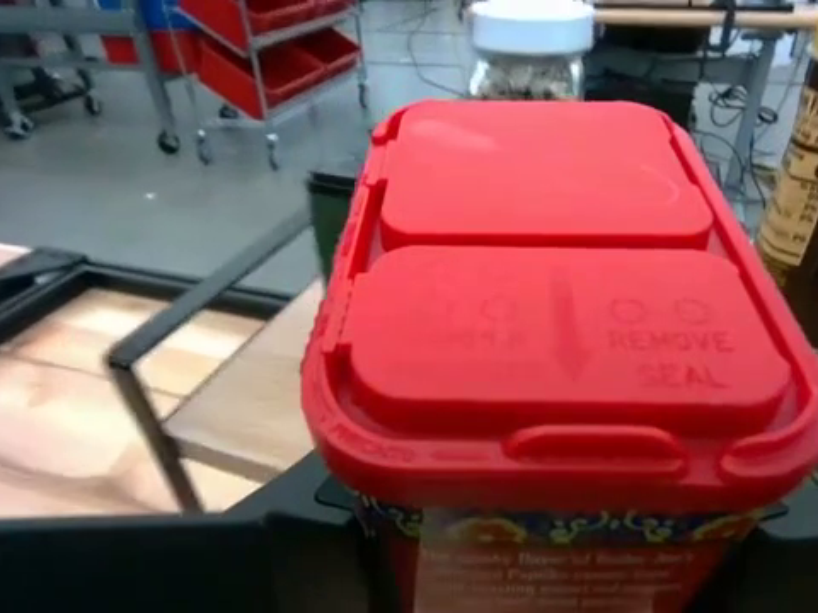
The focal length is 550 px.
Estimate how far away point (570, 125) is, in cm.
8.1
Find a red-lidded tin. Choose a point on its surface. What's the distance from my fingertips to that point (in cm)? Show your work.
Where the fingertips would meet: at (520, 403), depth: about 10.9 cm
Red-lidded tin: at (558, 324), depth: about 5.5 cm
Forward = object depth - fingertip depth = 5.5 - 10.9 = -5.4 cm
Right of the fingertips: about -0.1 cm
Down from the fingertips: about -1.7 cm
Straight-line distance = sqrt(forward^2 + right^2 + down^2) = sqrt((-5.4)^2 + (-0.1)^2 + (-1.7)^2) = 5.7 cm
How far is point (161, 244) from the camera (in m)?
2.16
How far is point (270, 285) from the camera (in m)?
0.50
